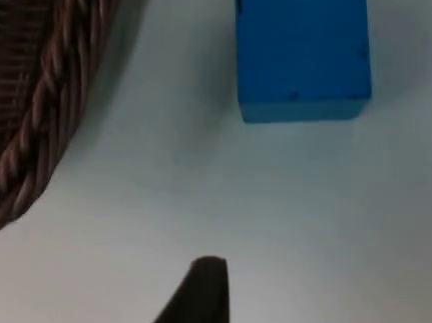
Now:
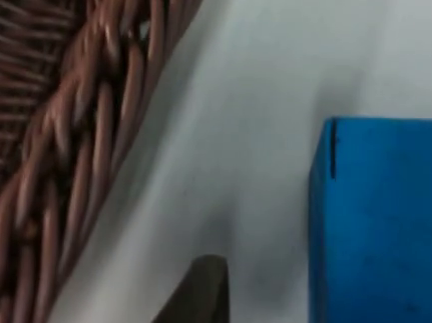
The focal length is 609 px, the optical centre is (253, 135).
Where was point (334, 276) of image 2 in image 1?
[241, 67]
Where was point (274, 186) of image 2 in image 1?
[218, 30]
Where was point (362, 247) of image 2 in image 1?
[256, 51]
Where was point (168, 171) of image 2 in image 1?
[148, 25]
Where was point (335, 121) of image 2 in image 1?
out of view
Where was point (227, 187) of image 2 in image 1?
[187, 33]
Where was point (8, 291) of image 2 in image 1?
[65, 79]
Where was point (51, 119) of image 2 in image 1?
out of view
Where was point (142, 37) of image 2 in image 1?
out of view
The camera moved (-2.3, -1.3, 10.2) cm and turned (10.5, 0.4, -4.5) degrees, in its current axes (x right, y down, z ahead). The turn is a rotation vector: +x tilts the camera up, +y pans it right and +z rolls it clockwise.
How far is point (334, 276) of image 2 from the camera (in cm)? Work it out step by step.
In image 1: (241, 67)
Lens distortion: small
Without the rotation = (241, 67) rotated by (-10.5, -0.4, 4.5) degrees = (238, 178)
Shift in y = 178 − 276 = -98 px
Pixels from centre = 178 − 135 = 43 px
Depth = (focal length × move down − pixels from centre × move ahead) / shift = (609 × (-1.3) − 43 × 10.2) / (-98) = (-791.7 − 438.6) / (-98) = -1230.3 / (-98) = 12.6 cm
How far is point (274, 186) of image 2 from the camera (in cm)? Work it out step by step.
In image 1: (218, 30)
Lens distortion: small
Without the rotation = (218, 30) rotated by (-10.5, -0.4, 4.5) degrees = (218, 140)
Shift in x = 218 − 274 = -56 px
Pixels from centre = 218 − 253 = -35 px
Depth = (focal length × move right − pixels from centre × move ahead) / shift = (609 × (-2.3) − (-35) × 10.2) / (-56) = (-1400.7 − (-357)) / (-56) = -1043.7 / (-56) = 18.6 cm
